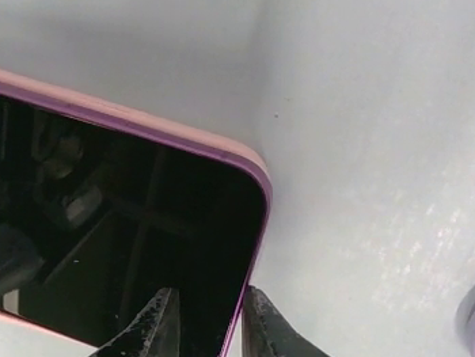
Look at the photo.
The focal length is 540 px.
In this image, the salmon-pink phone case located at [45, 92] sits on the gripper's left.
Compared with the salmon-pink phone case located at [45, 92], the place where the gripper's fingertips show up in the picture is lower.
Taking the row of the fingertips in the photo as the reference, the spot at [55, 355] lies below it.
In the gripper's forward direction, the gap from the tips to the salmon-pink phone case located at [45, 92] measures 5 centimetres.
